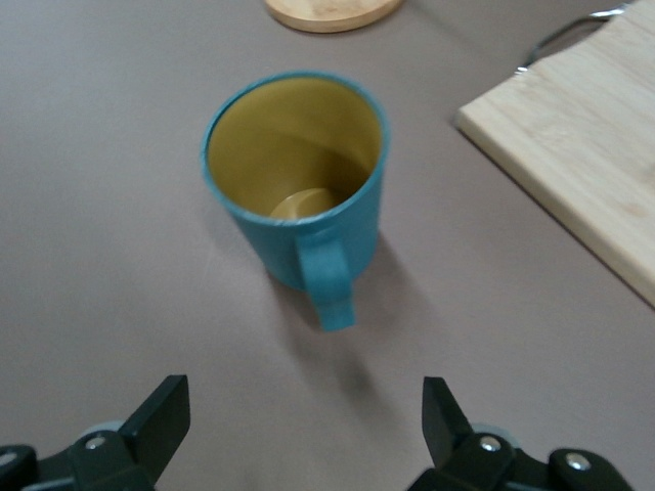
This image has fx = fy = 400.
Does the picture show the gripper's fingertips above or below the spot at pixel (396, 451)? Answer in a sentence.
The gripper's fingertips appear above the spot at pixel (396, 451) in the picture.
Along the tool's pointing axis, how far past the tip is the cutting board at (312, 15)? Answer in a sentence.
The approach depth from the fingertips to the cutting board at (312, 15) is about 19.8 cm.
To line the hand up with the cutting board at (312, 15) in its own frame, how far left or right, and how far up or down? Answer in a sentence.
Move the gripper 0.6 cm to the left and 24.8 cm up.
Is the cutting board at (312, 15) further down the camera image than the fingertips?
No.
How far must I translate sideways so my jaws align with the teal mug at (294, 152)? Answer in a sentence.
Lining my fingers up with the teal mug takes a sideways move of 1.1 cm to the left.
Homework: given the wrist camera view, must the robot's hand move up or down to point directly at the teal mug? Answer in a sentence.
In the camera picture, the vertical way to aim at the teal mug is up.
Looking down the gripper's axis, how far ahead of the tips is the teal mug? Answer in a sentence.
Looking down the gripper's axis, the fingertips are behind the teal mug by 7.9 cm.
